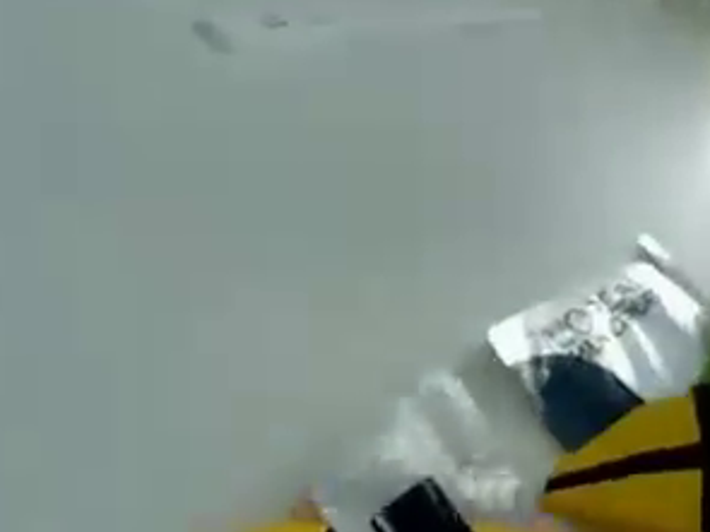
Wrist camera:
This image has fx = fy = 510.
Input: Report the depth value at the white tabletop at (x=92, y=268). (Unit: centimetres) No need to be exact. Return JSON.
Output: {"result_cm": 16}
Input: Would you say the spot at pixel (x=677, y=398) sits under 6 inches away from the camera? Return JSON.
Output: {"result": true}
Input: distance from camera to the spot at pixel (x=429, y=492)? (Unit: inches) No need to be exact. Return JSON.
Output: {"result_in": 5}
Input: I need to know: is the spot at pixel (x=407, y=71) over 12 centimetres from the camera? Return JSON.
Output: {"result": true}
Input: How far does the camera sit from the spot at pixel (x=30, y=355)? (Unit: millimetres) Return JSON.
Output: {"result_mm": 139}
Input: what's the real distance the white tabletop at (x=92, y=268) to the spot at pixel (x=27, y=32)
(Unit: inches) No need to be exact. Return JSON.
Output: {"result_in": 9}
